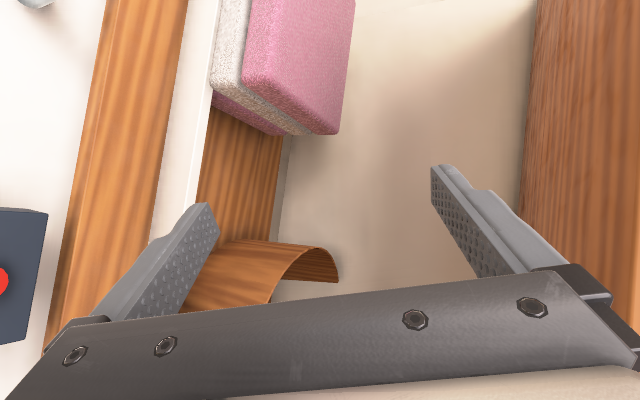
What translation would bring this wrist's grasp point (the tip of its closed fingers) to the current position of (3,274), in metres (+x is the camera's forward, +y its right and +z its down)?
(0.123, -0.290, 0.068)

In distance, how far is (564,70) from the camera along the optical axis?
10.93 inches

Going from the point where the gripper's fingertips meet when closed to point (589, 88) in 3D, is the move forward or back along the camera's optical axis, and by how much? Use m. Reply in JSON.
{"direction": "forward", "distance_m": 0.053}

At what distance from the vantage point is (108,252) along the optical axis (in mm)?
364

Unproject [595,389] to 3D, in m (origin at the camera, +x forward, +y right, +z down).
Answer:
(0.041, 0.038, 0.026)

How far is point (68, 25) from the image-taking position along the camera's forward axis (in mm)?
381

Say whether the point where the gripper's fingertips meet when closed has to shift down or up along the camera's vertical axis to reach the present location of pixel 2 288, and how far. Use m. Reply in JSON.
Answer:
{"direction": "down", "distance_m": 0.081}

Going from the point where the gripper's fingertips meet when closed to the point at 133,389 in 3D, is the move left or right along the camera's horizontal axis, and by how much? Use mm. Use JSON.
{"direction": "left", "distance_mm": 33}

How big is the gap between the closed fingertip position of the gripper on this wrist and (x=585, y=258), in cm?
16.9

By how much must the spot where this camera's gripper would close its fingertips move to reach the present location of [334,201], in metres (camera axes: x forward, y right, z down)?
(0.473, 0.031, 0.002)

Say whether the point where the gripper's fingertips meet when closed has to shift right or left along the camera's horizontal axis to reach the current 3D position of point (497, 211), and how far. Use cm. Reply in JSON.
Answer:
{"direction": "right", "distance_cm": 6.1}

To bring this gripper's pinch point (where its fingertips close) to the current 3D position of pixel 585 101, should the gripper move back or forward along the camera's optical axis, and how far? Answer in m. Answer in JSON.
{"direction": "forward", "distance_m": 0.059}

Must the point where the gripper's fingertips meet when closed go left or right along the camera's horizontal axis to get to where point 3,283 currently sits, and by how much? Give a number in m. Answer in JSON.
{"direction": "left", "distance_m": 0.291}

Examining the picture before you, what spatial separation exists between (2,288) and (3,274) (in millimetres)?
13

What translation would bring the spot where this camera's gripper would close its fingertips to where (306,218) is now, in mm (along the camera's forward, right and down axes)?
(498, -29, 39)

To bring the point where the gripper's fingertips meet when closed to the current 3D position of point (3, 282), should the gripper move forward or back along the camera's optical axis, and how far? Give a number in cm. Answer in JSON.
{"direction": "forward", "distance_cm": 12.3}

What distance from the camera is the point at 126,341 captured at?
6.5cm

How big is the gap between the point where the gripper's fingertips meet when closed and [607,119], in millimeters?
172
